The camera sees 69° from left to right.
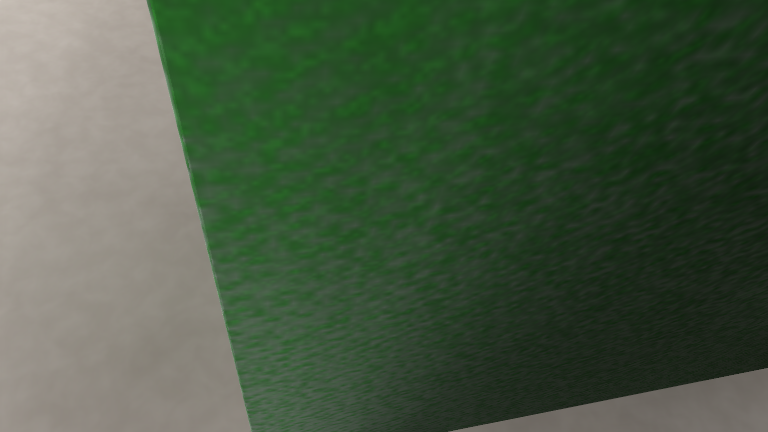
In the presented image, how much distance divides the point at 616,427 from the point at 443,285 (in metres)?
1.031

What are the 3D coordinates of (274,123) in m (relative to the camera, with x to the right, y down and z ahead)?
(-0.032, -0.027, 0.164)

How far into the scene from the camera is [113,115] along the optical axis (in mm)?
1403

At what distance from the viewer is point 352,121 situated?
17.1cm

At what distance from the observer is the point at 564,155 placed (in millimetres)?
211

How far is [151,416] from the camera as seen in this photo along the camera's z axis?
3.354 ft

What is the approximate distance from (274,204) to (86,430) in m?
1.015

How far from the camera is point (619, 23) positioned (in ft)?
0.524

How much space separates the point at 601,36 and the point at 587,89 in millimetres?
22

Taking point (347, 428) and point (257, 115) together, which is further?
point (347, 428)

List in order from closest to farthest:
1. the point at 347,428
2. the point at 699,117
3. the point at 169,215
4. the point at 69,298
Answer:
the point at 699,117 → the point at 347,428 → the point at 69,298 → the point at 169,215

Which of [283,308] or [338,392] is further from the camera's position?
[338,392]

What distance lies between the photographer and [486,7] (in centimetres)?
14.5

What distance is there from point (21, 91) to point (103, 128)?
24.5 centimetres

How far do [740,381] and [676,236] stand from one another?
3.866 feet

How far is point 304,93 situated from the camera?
0.514 ft

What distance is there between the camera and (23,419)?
99.0 cm

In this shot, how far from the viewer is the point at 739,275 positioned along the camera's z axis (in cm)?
38.0

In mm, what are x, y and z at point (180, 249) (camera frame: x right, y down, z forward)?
(-447, 74, 1220)

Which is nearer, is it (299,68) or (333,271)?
(299,68)

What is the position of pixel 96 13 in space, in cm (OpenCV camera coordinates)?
(-83.1, -58.5, 160.4)

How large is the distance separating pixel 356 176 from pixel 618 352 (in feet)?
1.287

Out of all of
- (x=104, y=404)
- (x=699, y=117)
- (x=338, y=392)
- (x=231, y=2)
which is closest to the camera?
(x=231, y=2)
